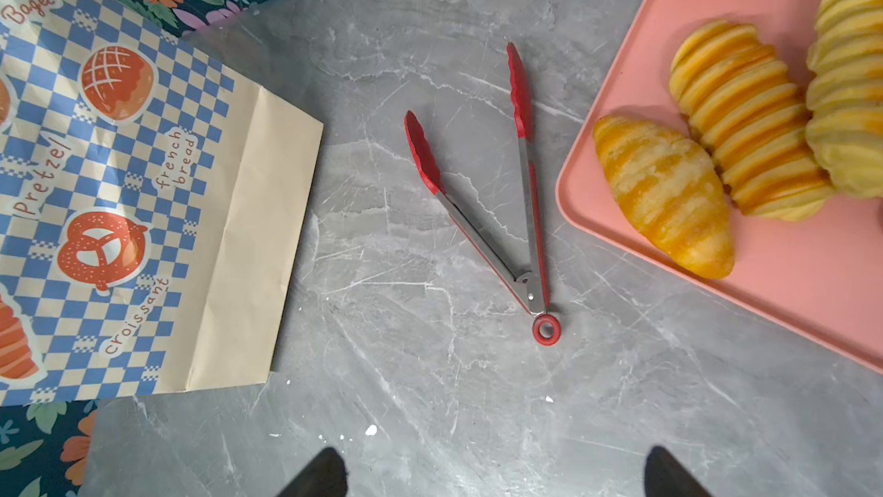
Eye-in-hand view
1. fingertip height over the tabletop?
8.8in
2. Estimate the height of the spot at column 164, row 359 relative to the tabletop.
3.9in
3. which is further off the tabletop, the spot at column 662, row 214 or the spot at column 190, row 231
The spot at column 190, row 231
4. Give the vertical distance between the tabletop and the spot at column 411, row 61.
0.0in
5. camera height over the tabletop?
12.5in
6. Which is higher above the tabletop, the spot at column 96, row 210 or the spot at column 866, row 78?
The spot at column 96, row 210
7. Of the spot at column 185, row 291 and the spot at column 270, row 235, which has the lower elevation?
The spot at column 270, row 235
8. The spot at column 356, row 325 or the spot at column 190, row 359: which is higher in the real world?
The spot at column 190, row 359
